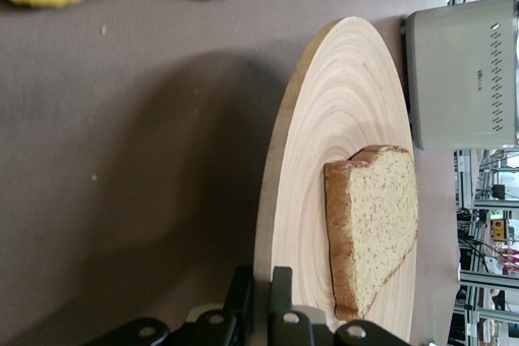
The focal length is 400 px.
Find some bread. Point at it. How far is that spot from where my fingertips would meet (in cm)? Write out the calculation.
Where the fingertips would meet: pixel (262, 305), depth ~ 16.4 cm
Bread: pixel (370, 187), depth ~ 28.4 cm
Forward = object depth - fingertip depth = 28.4 - 16.4 = 12.0 cm
Right of the fingertips ~ 7.1 cm
Down from the fingertips ~ -3.9 cm
Total distance = sqrt(forward**2 + right**2 + down**2) = sqrt(12.0**2 + 7.1**2 + (-3.9)**2) = 14.5 cm
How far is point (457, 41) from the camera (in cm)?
62.2
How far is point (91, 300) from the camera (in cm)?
16.7
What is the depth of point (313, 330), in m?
0.12
